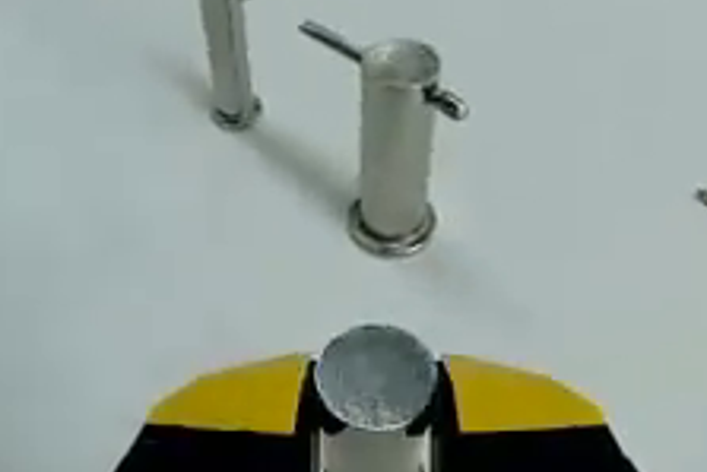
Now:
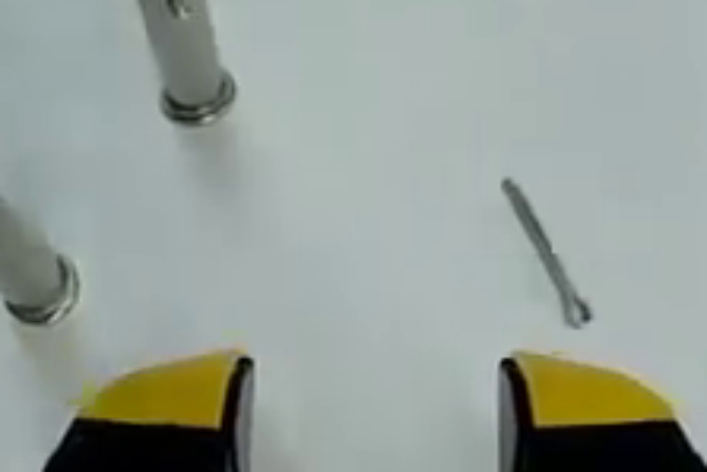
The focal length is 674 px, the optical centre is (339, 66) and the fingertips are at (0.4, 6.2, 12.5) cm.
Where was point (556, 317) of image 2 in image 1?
out of view
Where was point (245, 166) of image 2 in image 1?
[478, 270]
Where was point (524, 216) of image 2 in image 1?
out of view
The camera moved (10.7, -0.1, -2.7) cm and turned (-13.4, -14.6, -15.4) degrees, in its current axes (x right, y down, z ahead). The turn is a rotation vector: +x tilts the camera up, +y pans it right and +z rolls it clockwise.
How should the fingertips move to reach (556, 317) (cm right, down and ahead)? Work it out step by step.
In image 1: out of view, so can't triangulate
Depth ≈ 17.9 cm
Right of the camera ≈ 6.3 cm
Down from the camera ≈ 7.3 cm
Offset = (right, down, depth) − fingertips = (6.3, 7.3, 17.9) − (0.4, 6.2, 12.5) = (5.9, 1.1, 5.4) cm
Would closing now pinch that exact spot? no
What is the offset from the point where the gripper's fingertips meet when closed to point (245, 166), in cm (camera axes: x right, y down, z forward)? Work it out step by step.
In image 1: (478, 270)
Lens distortion: small
With the camera's turn undone = (478, 270) rotated by (13.4, 14.6, 15.4) degrees = (615, 170)
Disparity in x = 615 − 245 = 370 px
Pixels from centre = 615 − 339 = 276 px
Depth = (focal length × move right − pixels from centre × move ahead) ÷ disparity = (674 × 10.7 − 276 × (-2.7)) ÷ 370 = (7211.8 − (-745.2)) ÷ 370 = 7957 ÷ 370 = 21.5 cm
Right of the camera = (x − centre x) × depth ÷ focal length = (245 − 339) × 21.5 ÷ 674 = -3.0 cm
Down from the camera = (y − centre y) × depth ÷ focal length = (166 − 66) × 21.5 ÷ 674 = 3.2 cm
Offset = (right, down, depth) − fingertips = (-3.0, 3.2, 21.5) − (0.4, 6.2, 12.5) = (-3.4, -3.0, 9.0) cm
Would closing now pinch that exact spot? no
